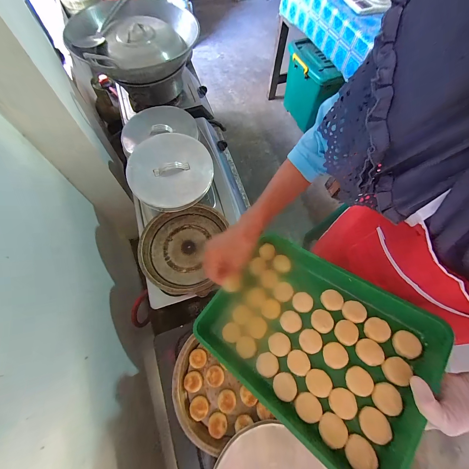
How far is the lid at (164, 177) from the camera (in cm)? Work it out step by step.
Opposite edges: (126, 172), (213, 172)
Real span ≈ 26.7 cm
Span in pixels = 213 − 126 = 87 px
Focal length ≈ 220 px
Distance from the camera = focal length × real span ÷ span in pixels = 220 × 26.7 ÷ 87 = 67.5 cm
